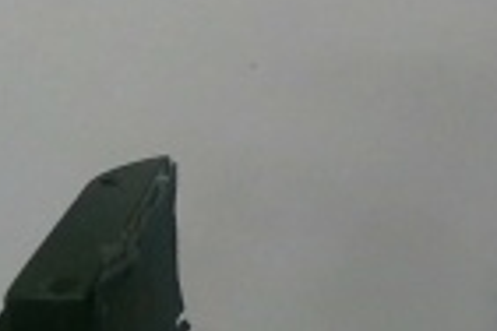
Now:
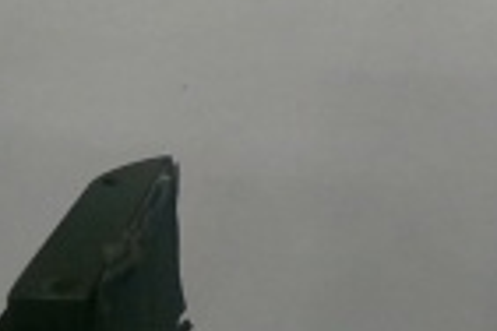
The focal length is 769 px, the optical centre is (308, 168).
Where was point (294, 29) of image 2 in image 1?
[371, 10]
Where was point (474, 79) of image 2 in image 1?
out of view
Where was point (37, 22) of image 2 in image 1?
out of view
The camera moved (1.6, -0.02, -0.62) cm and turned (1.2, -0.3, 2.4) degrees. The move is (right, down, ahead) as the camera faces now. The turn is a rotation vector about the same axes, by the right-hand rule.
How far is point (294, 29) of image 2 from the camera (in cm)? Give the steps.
In image 1: (371, 10)
Lens distortion: small
Corrected for the turn = (371, 10) rotated by (-1.2, 0.3, -2.4) degrees = (368, 24)
Parallax in x = 368 - 294 = 74 px
Pixels from centre = 368 - 308 = 60 px
Depth = (focal length * move right - pixels from centre * move ahead) / parallax = (769 * 1.6 - 60 * (-0.62)) / 74 = (1230.4 - (-37.2)) / 74 = 1267.6 / 74 = 17.1 cm
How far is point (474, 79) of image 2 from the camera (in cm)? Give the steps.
In image 1: out of view, so can't triangulate
Depth ~ 15.3 cm
